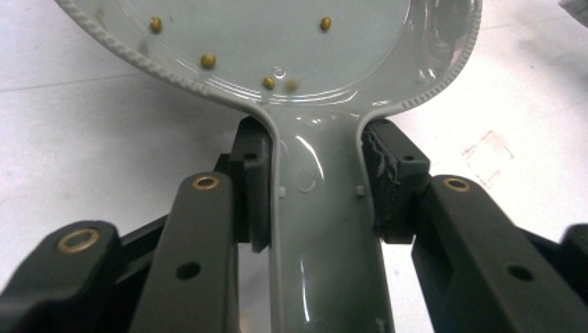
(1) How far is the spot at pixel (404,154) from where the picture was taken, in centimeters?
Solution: Estimated at 8 centimeters.
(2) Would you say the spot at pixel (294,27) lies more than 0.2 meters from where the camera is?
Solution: No
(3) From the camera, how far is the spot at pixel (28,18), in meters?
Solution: It's about 0.13 meters away.
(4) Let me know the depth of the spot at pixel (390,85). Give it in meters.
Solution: Its depth is about 0.11 meters.
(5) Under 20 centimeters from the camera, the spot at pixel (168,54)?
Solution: Yes
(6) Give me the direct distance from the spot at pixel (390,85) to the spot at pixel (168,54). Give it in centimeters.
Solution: Somewhere around 8 centimeters.
